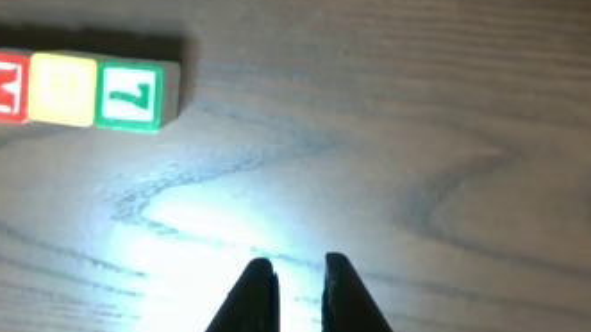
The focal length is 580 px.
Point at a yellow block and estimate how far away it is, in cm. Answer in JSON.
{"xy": [65, 75], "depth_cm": 25.6}
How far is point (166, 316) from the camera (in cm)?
29.6
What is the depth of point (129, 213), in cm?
29.2
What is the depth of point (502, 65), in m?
0.271
